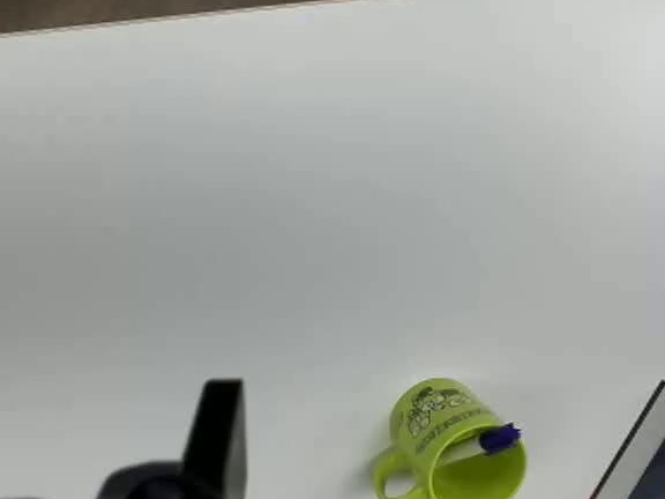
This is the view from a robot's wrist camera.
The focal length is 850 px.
<question>Tell me the distance from the camera to the marker @ <486, 441>.
(1) 22 cm (2) 114 cm (3) 38 cm (4) 66 cm</question>
<answer>4</answer>
<question>Tell me the distance from the camera to the spot at <35, 496>.
(1) 67 cm (2) 104 cm</question>
<answer>1</answer>
<question>Tell me the distance from the camera to the spot at <57, 389>.
(1) 8 cm (2) 32 cm (3) 65 cm (4) 16 cm</question>
<answer>3</answer>
<question>Tell me the distance from the camera to the spot at <552, 371>.
(1) 78 cm (2) 128 cm (3) 48 cm</question>
<answer>1</answer>
<question>Tell me the distance from the camera to the spot at <196, 484>.
(1) 6 cm (2) 23 cm (3) 3 cm (4) 12 cm</question>
<answer>4</answer>
<question>Tell me the distance from the camera to the spot at <644, 21>.
(1) 48 cm (2) 71 cm</question>
<answer>2</answer>
<question>Next, the distance between the marker @ <486, 441> and the spot at <196, 484>.
(1) 58 cm (2) 122 cm (3) 261 cm</question>
<answer>1</answer>
<question>need distance the spot at <111, 402> to the spot at <35, 496>
(1) 2 cm (2) 6 cm (3) 10 cm (4) 4 cm</question>
<answer>3</answer>
